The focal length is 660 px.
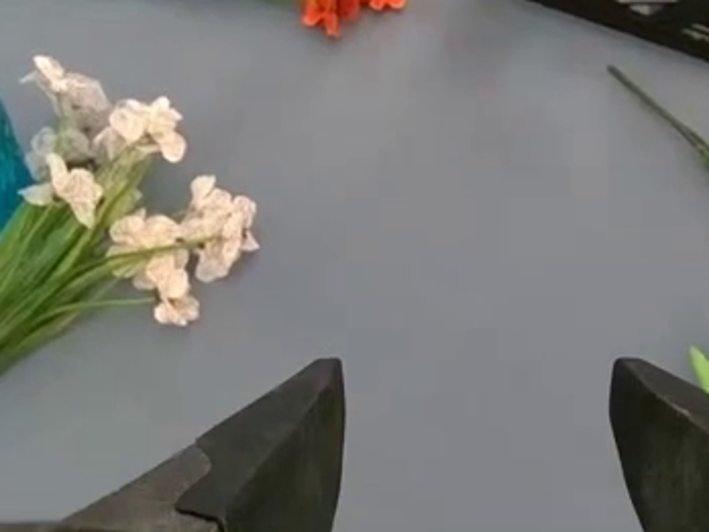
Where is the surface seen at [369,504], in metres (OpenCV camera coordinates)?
(0.008, 0.113, 0.310)

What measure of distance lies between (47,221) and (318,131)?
17.7 cm

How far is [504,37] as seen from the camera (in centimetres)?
53.4

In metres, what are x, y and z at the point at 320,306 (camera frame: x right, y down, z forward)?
(-0.018, 0.023, 0.368)

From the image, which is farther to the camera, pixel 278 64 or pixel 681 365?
pixel 278 64

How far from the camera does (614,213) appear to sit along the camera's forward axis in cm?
43.7

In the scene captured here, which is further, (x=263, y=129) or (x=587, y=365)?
(x=263, y=129)

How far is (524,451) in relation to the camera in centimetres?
33.3

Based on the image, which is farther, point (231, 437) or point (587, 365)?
point (587, 365)

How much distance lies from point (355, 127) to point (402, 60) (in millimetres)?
86

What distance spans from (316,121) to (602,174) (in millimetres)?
203

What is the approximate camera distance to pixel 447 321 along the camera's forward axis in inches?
14.66

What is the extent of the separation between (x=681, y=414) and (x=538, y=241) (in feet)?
1.136

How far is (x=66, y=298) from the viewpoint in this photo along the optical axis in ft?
1.129

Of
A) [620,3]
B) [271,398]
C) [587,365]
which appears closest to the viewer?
[271,398]

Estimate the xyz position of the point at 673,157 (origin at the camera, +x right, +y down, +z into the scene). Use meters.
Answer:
(0.240, -0.082, 0.477)

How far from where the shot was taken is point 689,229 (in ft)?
1.434

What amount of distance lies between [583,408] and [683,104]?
304 millimetres

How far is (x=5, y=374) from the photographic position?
328 millimetres

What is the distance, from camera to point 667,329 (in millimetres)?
388

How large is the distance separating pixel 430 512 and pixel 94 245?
0.710 ft

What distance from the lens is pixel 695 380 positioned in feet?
1.206

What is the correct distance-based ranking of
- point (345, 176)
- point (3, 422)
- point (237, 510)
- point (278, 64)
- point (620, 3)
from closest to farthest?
1. point (237, 510)
2. point (3, 422)
3. point (345, 176)
4. point (278, 64)
5. point (620, 3)
